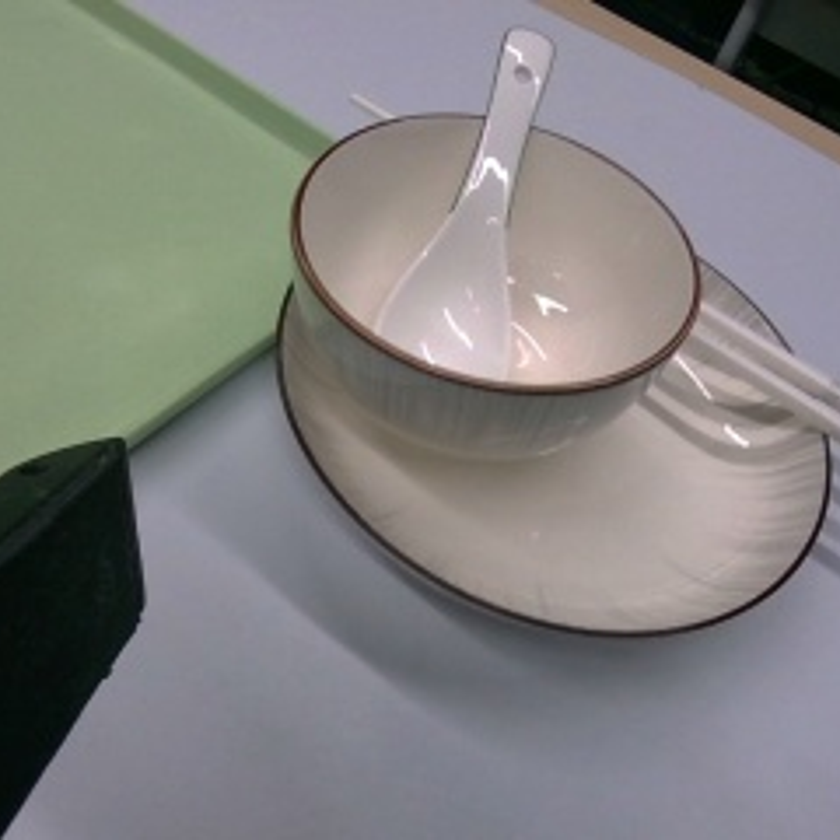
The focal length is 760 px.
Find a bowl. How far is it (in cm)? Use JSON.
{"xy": [603, 267], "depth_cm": 25.2}
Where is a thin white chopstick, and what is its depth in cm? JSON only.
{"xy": [831, 407], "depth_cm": 25.9}
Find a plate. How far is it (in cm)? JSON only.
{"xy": [635, 533], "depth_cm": 24.0}
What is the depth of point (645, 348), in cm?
22.3
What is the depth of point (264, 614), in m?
0.20
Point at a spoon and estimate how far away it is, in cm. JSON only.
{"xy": [449, 309], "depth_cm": 24.1}
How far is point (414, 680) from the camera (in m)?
0.20
